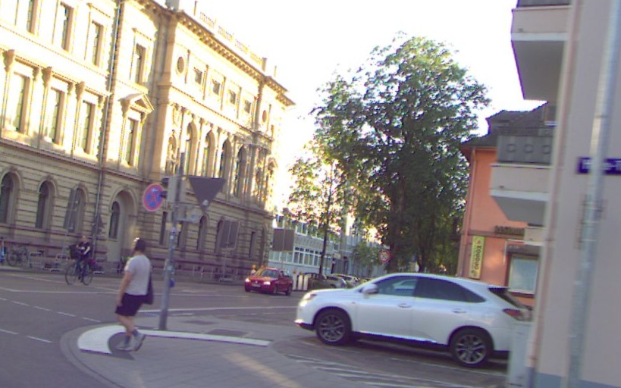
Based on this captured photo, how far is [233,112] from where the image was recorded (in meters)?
59.3

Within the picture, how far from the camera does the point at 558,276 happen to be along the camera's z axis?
9.40 meters

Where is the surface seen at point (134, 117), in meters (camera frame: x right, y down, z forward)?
(-11.02, -4.68, 46.27)

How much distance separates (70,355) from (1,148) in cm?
2737

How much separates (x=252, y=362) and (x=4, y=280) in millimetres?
15826

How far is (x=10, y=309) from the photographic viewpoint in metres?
15.5

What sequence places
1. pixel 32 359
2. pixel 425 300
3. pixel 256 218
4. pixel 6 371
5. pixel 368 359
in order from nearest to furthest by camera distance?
pixel 6 371, pixel 32 359, pixel 368 359, pixel 425 300, pixel 256 218

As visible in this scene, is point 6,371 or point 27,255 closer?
point 6,371

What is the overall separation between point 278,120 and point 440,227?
24544mm

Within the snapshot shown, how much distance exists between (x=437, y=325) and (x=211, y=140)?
43.0 m

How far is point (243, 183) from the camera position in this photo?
62249mm

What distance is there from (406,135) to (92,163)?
17.7m

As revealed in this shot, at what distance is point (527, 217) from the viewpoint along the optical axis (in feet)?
54.5

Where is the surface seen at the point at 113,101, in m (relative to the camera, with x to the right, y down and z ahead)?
(-11.77, -5.39, 43.92)

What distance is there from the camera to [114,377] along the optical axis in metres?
9.21

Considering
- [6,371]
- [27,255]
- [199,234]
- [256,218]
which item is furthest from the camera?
[256,218]

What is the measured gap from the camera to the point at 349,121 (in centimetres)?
4091

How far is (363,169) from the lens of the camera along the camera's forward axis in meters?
42.1

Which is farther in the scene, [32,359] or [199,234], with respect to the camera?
[199,234]

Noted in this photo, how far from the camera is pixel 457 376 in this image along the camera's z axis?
13569mm

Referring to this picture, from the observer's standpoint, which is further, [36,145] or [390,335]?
[36,145]

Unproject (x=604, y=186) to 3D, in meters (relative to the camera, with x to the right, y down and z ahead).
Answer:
(3.27, -0.05, 9.23)

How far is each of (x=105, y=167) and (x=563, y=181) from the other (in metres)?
37.3
